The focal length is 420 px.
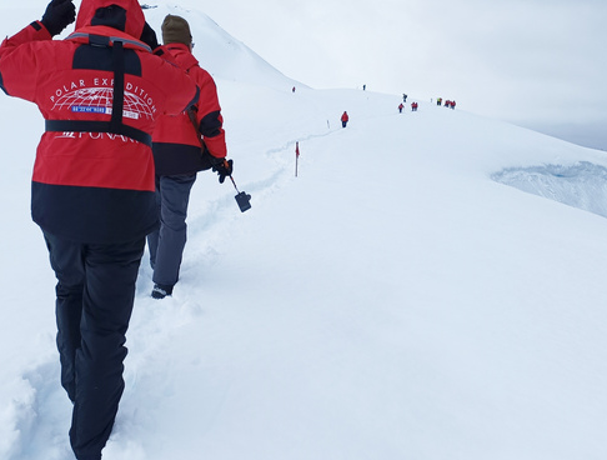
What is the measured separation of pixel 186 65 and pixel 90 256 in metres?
1.90

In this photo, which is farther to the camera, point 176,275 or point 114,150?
point 176,275

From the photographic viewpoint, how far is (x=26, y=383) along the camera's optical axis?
2.37m

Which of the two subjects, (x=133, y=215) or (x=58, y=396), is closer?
(x=133, y=215)

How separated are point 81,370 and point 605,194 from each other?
100 ft

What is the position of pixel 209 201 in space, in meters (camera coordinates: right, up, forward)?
(-1.62, 0.48, 6.58)

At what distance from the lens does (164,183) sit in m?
3.70

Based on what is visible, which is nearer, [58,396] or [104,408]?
[104,408]

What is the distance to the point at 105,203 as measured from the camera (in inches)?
75.5

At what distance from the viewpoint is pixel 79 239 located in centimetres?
190

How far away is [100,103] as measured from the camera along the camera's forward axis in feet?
6.12

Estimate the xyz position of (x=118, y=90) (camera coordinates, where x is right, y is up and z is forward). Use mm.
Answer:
(-925, 681, 1885)

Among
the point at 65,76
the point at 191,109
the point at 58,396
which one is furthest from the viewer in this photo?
the point at 191,109

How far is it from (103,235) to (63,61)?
848 millimetres

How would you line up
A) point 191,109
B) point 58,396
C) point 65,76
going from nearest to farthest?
point 65,76, point 58,396, point 191,109

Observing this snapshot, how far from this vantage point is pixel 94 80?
6.02ft

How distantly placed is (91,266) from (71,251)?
0.42 ft

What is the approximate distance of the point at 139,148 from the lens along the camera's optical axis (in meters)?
2.03

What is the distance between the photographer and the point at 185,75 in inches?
88.7

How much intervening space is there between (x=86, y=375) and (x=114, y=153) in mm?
1142

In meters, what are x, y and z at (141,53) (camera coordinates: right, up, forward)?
(-0.85, 0.90, 1.97)

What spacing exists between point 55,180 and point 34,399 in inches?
53.1

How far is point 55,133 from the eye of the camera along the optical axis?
189 cm
